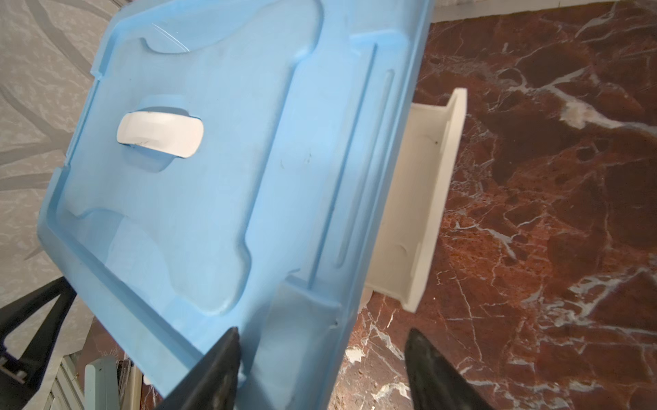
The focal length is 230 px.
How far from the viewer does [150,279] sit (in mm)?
135

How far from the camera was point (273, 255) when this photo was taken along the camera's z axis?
0.096m

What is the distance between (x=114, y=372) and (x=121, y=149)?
1.240 feet

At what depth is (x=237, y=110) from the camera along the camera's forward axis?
0.419 feet

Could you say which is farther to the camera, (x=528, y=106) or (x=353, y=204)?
(x=528, y=106)

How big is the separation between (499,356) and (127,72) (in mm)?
395

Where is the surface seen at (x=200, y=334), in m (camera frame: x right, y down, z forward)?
(-0.055, 0.056, 0.108)

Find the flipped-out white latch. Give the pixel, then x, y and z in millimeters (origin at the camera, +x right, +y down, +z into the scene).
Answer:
(416, 198), at (46, -3, 109)

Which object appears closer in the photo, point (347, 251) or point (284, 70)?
point (347, 251)

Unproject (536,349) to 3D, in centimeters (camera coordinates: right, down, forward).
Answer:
(17.4, 10.8, 18.6)

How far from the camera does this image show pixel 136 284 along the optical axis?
5.55 inches

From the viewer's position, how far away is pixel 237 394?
0.083 metres

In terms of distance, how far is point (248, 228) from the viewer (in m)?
0.106

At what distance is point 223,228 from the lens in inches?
4.50

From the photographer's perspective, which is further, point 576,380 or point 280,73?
point 576,380

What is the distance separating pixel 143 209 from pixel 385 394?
259 millimetres

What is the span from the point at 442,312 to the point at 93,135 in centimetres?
36.3

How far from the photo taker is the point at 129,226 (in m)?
0.156
